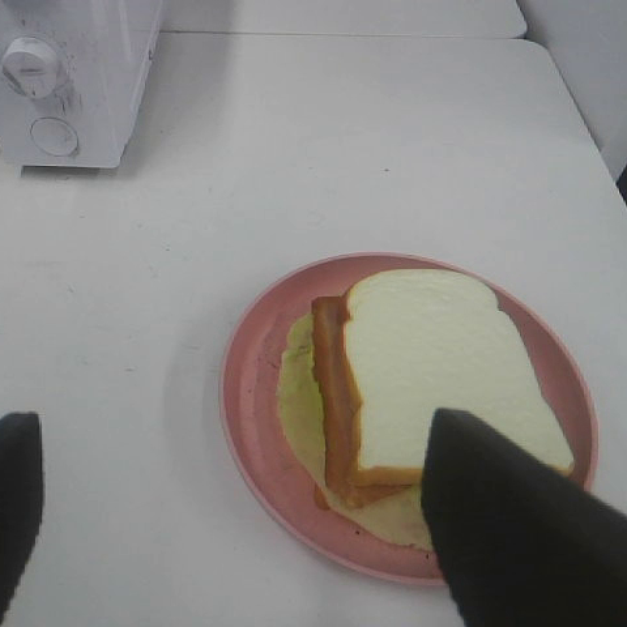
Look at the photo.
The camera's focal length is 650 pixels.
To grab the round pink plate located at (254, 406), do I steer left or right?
My answer: right.
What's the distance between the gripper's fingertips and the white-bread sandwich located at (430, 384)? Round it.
The gap is 24 cm.
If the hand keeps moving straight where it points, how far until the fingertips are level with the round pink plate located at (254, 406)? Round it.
Roughly 23 cm ahead of the tips.
